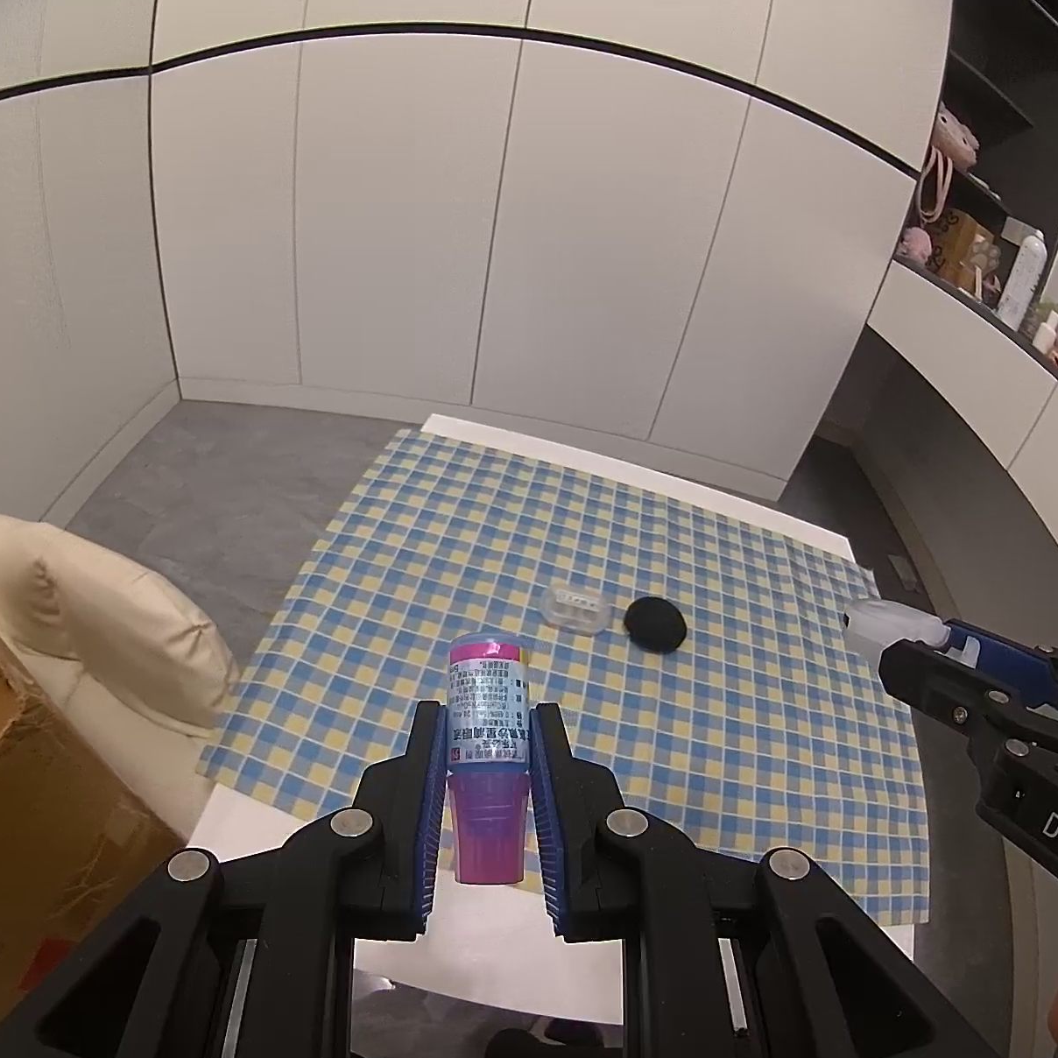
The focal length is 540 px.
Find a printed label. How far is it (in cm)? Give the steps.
Pixel: (487, 697)
Edges: (488, 659), (488, 761)
Apparent size = 761 - 659 = 102 px
Physical size ≈ 2.3 cm
Depth = focal length × physical size / apparent size = 540 × 2.3 / 102 = 12.2 cm
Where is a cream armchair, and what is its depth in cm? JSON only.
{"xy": [117, 646], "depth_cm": 32.7}
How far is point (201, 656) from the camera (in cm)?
33.5
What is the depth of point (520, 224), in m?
0.97
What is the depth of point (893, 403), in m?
1.47
